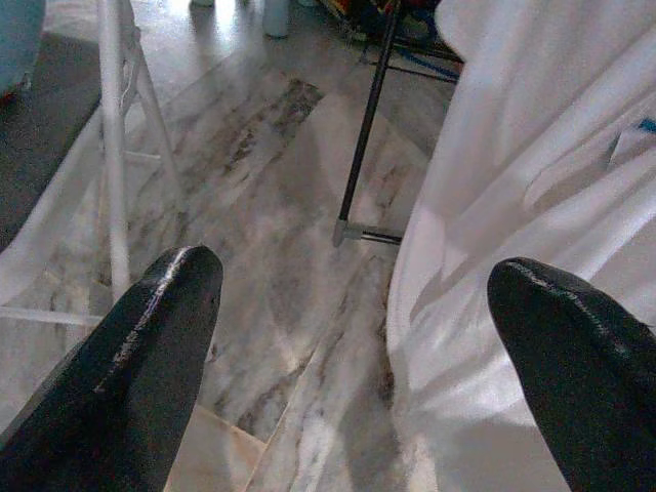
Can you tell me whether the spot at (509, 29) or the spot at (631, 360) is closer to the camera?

the spot at (631, 360)

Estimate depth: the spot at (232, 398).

66 centimetres

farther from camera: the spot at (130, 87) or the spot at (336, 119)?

the spot at (336, 119)

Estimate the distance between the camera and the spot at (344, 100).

109 centimetres

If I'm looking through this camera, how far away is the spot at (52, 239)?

37 centimetres

